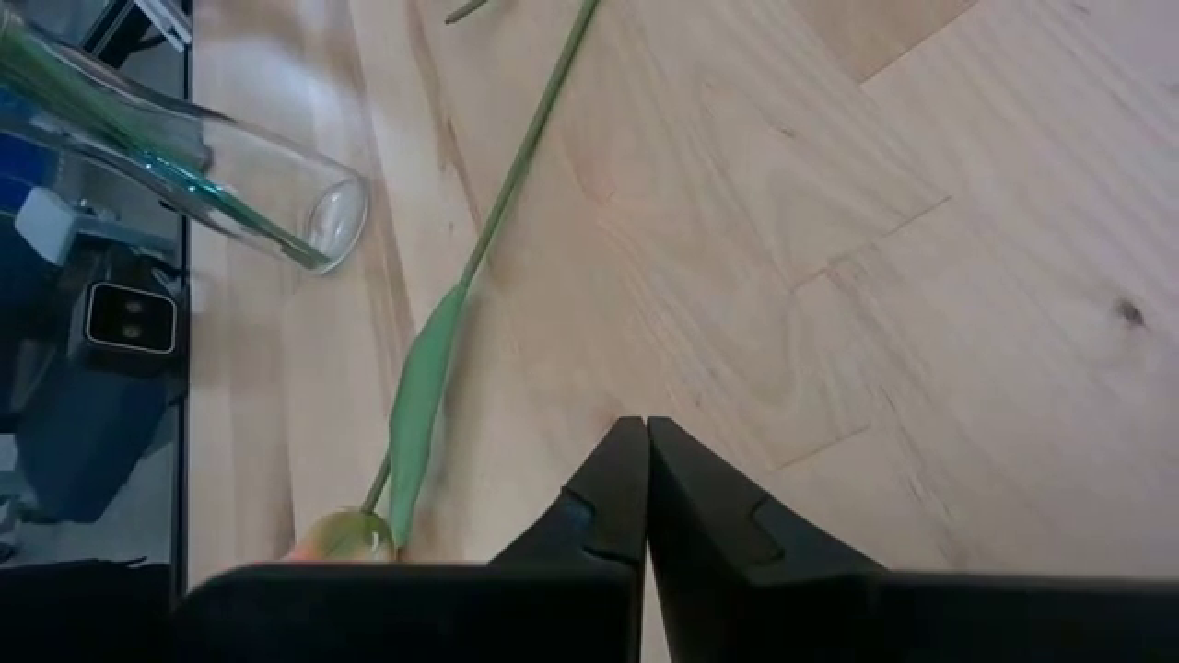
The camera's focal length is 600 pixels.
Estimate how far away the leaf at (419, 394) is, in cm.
23.3
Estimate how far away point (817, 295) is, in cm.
17.1
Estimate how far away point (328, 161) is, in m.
0.35
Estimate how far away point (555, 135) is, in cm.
24.7
